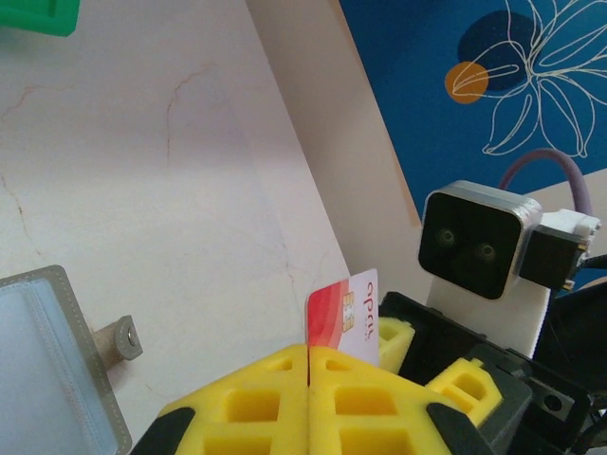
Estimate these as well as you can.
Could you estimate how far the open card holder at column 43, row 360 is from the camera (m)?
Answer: 0.167 metres
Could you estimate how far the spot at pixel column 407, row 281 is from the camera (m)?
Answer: 0.648 metres
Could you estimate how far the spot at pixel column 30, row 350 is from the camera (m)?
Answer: 0.164 metres
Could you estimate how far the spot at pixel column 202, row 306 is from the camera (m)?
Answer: 0.280 metres
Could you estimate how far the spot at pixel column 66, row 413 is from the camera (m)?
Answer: 0.169 metres
